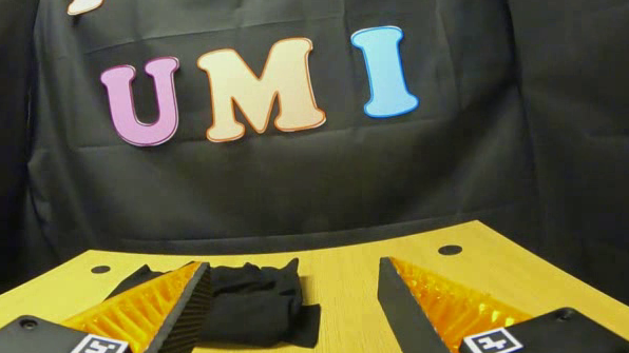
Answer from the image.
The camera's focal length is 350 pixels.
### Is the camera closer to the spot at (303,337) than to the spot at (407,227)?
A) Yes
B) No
A) Yes

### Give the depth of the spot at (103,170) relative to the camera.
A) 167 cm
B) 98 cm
B) 98 cm

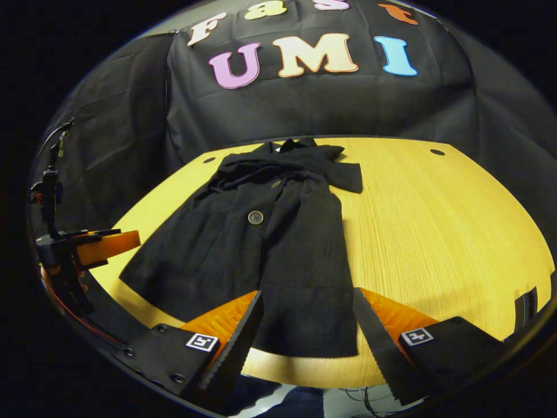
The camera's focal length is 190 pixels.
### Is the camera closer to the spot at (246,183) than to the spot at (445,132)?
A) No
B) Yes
B) Yes

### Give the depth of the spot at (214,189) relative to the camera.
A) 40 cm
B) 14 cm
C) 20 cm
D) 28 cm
A) 40 cm

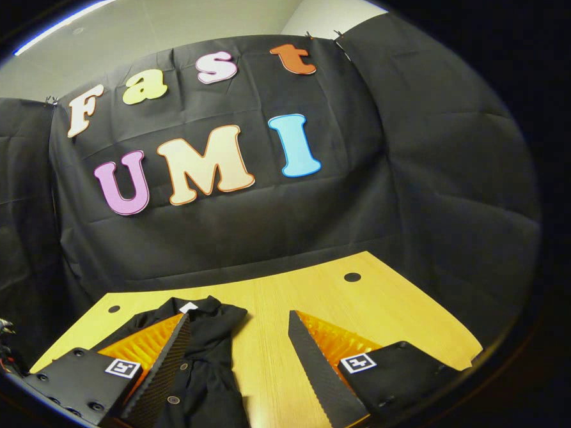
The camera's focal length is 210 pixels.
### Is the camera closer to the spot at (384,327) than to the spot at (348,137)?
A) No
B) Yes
B) Yes

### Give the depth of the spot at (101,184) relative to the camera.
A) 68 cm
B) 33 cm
A) 68 cm

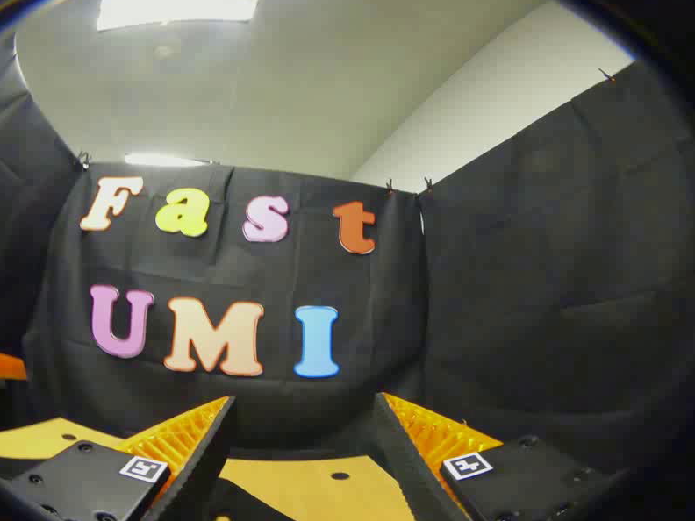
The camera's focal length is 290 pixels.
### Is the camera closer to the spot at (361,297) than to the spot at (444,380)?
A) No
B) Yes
A) No

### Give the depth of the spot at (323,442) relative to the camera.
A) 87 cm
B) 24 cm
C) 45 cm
A) 87 cm

